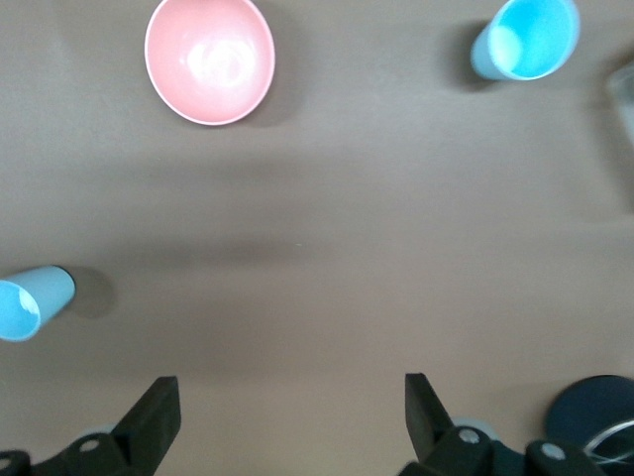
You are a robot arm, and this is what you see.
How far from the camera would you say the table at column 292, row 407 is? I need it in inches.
Roughly 22.5 in.
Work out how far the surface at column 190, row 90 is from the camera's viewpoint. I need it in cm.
43.7 cm.
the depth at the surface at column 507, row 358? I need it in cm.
The depth is 53.4 cm.
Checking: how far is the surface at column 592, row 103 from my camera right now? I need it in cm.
Somewhere near 43.9 cm.
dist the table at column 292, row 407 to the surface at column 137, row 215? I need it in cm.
Approximately 35.2 cm.
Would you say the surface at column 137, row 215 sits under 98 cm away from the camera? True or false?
true
